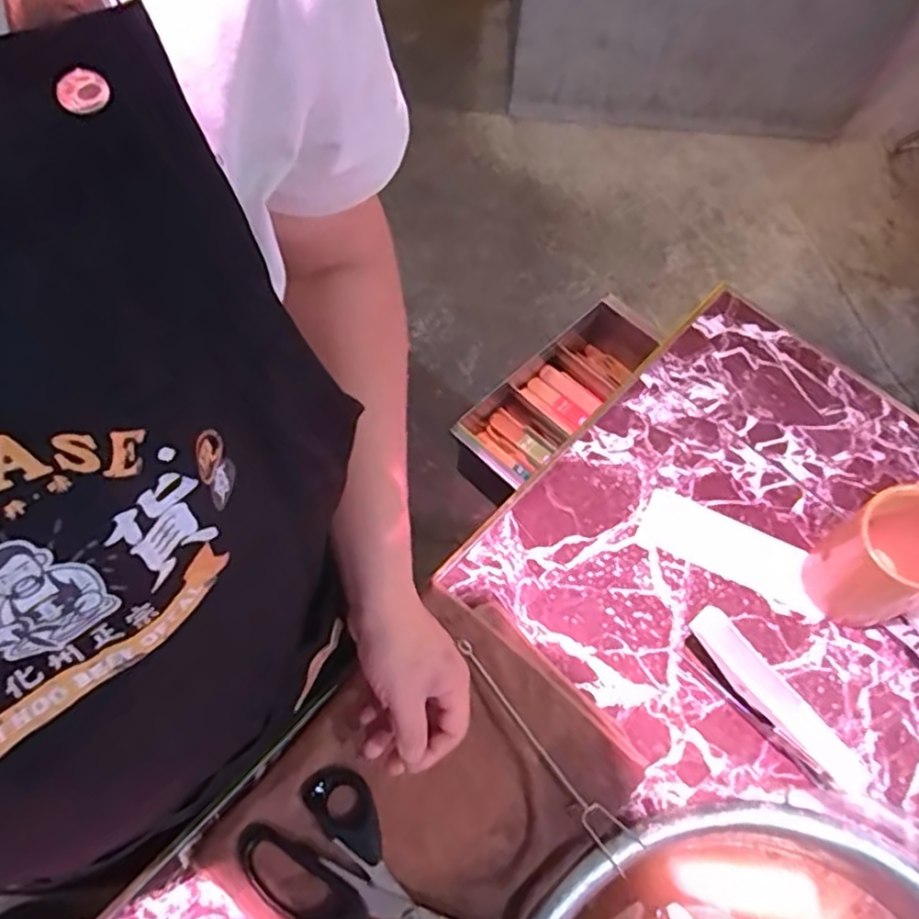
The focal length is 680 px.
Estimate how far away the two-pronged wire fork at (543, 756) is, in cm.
54.0
